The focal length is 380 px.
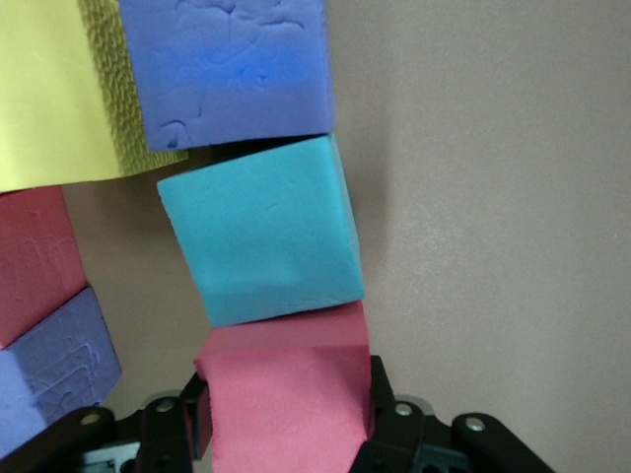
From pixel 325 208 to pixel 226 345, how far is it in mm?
58

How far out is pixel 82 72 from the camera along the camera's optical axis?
0.121m

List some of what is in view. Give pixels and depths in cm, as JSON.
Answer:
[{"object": "light blue block", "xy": [261, 240], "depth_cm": 13.2}, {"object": "yellow block", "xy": [49, 89], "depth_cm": 12.3}, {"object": "red block", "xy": [286, 394], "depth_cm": 12.7}]

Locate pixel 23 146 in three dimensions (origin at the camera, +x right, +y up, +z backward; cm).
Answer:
(-10.1, 3.2, -12.9)

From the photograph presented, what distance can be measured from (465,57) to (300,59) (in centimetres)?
8.8

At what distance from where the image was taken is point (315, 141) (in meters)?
0.121

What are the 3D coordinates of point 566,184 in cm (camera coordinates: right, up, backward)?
(11.5, 2.6, -17.6)

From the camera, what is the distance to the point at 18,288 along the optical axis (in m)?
0.166

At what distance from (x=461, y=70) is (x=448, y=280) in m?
0.099

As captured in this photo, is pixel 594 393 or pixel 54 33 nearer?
pixel 54 33

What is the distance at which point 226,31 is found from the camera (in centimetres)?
11.2

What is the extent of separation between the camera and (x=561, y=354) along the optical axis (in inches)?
8.03

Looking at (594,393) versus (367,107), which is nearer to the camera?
(367,107)

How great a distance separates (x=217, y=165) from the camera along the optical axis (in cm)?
12.4

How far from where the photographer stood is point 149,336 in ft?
0.719

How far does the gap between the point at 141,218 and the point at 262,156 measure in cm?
10.6

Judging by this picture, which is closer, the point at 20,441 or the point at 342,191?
the point at 342,191

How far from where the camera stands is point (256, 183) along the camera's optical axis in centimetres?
12.5
